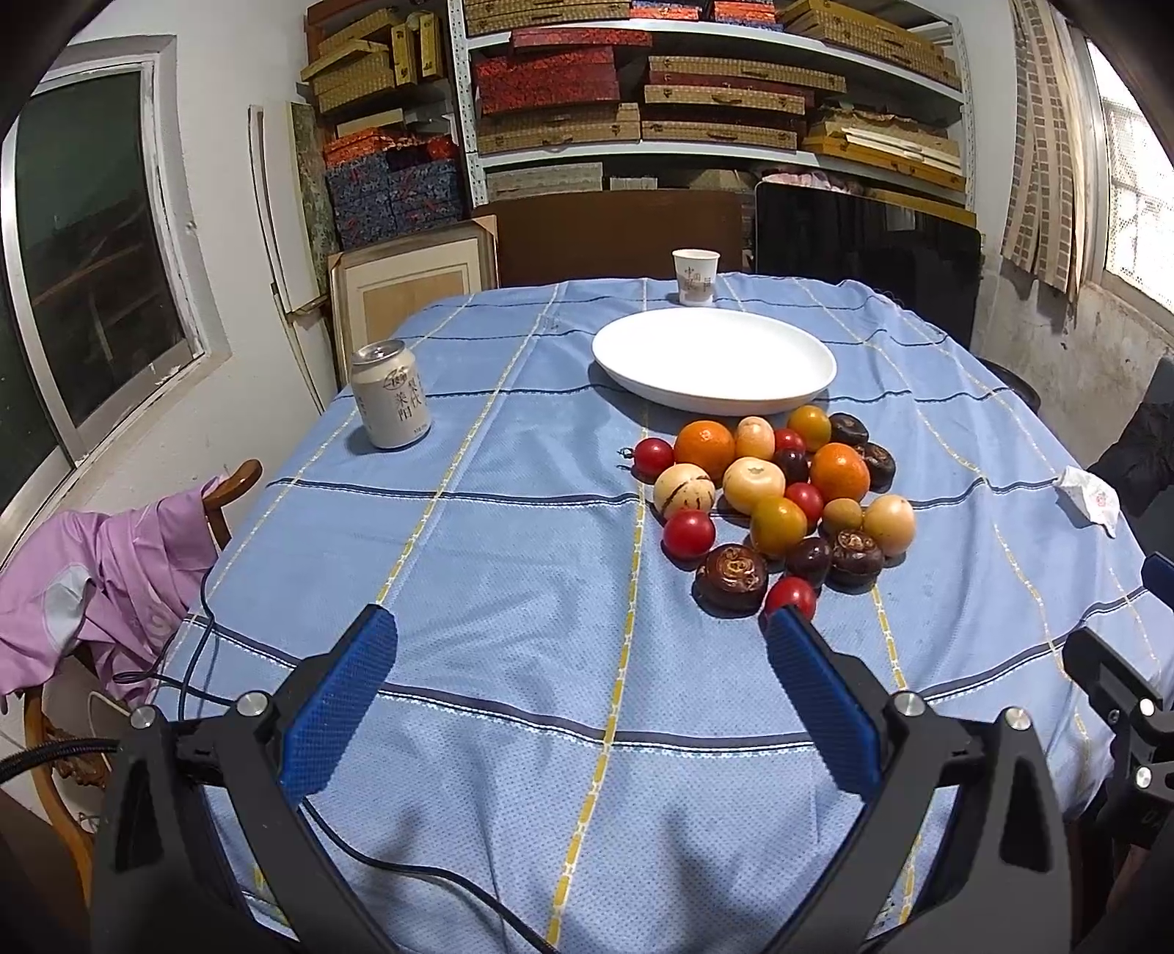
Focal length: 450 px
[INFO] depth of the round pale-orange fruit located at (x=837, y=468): 273 millimetres
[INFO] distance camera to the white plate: 482 millimetres
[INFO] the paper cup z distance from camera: 599 millimetres
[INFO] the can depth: 355 millimetres
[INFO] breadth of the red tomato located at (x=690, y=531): 31 millimetres
